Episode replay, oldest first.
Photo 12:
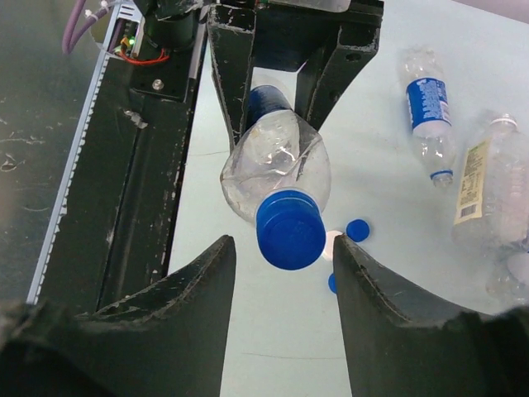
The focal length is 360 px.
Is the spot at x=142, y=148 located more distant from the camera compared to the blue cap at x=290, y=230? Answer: yes
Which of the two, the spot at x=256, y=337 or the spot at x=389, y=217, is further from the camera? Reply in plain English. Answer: The spot at x=389, y=217 is more distant.
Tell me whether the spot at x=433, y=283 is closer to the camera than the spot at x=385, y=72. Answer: yes
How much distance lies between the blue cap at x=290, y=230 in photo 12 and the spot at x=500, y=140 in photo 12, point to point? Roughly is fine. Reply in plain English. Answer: They're about 52 cm apart.
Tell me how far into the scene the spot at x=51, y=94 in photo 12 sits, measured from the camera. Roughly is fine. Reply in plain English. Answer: I'd estimate 46 cm.
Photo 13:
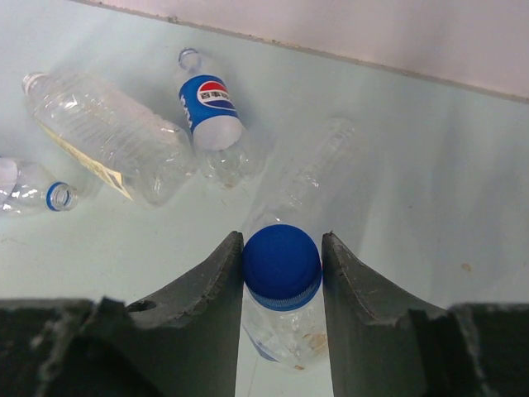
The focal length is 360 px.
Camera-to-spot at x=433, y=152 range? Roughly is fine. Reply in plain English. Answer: I'd estimate 44 cm.
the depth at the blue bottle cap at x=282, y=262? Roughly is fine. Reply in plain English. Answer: 13 cm.
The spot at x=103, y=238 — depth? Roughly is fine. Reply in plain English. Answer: It's roughly 39 cm from the lens.
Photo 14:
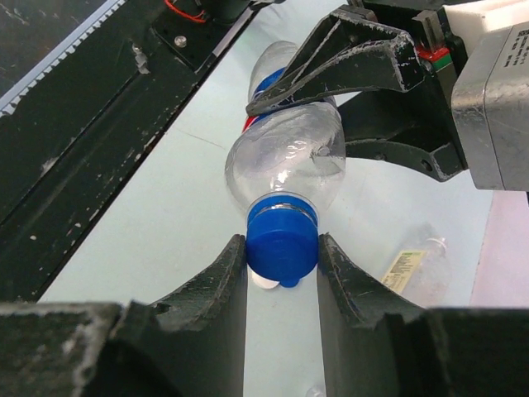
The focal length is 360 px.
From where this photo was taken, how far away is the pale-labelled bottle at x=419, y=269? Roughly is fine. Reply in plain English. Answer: It's 56 cm away.
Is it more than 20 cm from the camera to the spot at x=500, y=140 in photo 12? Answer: yes
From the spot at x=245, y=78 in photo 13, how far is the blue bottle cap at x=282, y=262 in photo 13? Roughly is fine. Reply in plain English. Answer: ~43 cm
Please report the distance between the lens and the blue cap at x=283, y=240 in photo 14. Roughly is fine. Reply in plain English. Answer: I'd say 13 cm.
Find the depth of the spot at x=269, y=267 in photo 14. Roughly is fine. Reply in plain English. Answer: It's 14 cm away.
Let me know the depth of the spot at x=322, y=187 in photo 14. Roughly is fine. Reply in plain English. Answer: Depth: 17 cm.
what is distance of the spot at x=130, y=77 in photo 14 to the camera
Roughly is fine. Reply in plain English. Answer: That's 41 cm.
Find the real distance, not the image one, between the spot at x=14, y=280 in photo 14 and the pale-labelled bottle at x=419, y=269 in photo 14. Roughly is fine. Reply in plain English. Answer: I'd say 53 cm.
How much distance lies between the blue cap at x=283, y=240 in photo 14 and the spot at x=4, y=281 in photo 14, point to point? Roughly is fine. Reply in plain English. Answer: The distance is about 32 cm.
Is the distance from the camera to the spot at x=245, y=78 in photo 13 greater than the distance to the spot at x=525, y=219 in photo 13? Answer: yes
